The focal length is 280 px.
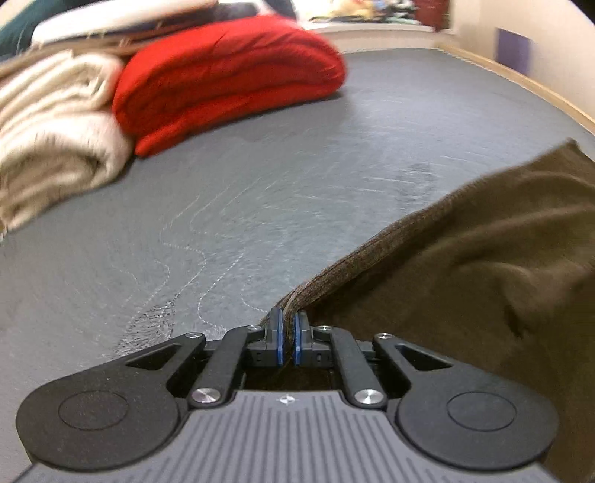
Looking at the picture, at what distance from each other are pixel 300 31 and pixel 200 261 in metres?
0.534

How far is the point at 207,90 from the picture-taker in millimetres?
520

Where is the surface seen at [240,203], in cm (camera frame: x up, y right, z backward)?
(6.8, -7.0, -40.1)

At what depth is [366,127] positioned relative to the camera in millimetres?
499

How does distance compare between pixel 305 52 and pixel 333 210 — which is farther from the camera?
pixel 305 52

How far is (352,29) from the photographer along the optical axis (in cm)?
91.5

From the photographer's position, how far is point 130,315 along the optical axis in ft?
0.973

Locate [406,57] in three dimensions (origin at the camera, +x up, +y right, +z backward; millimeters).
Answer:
(819, 505, -887)

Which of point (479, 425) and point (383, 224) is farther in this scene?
point (383, 224)

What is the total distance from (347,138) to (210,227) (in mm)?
300

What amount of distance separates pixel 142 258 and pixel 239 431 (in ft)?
1.224

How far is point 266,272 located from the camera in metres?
0.311

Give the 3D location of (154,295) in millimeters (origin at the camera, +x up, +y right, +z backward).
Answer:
(-58, -166, -313)

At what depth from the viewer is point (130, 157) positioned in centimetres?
58.5

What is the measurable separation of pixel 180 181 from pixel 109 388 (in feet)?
1.568

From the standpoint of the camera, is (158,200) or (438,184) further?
(158,200)

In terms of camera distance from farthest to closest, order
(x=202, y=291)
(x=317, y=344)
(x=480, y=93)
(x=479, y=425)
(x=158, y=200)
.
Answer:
(x=480, y=93) → (x=158, y=200) → (x=202, y=291) → (x=317, y=344) → (x=479, y=425)

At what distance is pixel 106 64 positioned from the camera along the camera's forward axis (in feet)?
1.382

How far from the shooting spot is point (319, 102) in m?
0.616

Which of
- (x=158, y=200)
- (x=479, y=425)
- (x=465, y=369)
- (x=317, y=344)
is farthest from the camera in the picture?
(x=158, y=200)

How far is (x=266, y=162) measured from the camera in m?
0.462

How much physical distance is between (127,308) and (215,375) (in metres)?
0.305

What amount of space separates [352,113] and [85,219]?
62.9 cm
